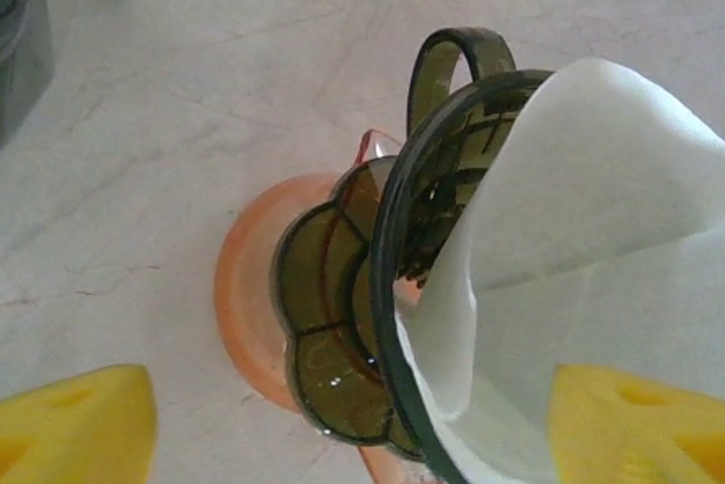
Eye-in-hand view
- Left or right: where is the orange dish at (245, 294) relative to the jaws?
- left
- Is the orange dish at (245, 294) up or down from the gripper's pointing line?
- down
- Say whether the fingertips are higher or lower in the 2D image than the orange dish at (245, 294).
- lower
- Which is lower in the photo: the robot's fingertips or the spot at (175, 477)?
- the spot at (175, 477)
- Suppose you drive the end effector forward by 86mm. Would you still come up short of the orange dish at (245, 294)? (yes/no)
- yes
